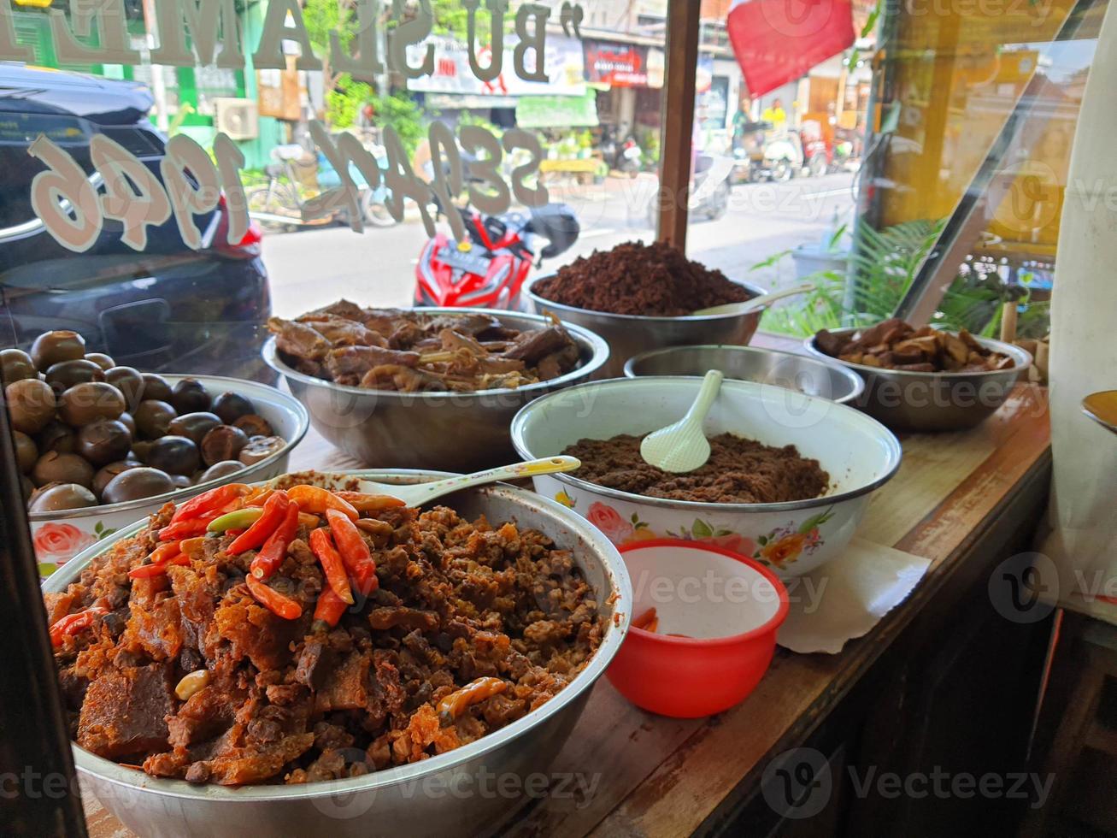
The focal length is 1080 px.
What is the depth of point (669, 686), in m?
0.730
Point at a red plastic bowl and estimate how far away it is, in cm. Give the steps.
Location: (708, 623)
Opposite edges: (666, 715), (724, 550)
Span in pixels = √((724 − 666)² + (715 − 550)²) = 175 px
Real span ≈ 12.5 cm
Depth = focal length × real span ÷ span in pixels = 1080 × 12.5 ÷ 175 = 77.1 cm
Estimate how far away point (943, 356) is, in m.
1.274
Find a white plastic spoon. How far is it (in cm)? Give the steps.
Location: (468, 481)
Opposite edges: (357, 488), (579, 462)
Span in pixels = √((579 − 357)² + (488 − 462)²) = 224 px
Real span ≈ 16.1 cm
Depth = focal length × real span ÷ span in pixels = 1080 × 16.1 ÷ 224 = 77.6 cm
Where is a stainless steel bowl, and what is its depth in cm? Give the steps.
Location: (432, 412)
Opposite edges: (314, 426), (602, 365)
Span in pixels = √((602 − 314)² + (426 − 365)²) = 294 px
Real span ≈ 26.9 cm
Depth = focal length × real span ÷ span in pixels = 1080 × 26.9 ÷ 294 = 98.8 cm
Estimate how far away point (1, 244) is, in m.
0.862
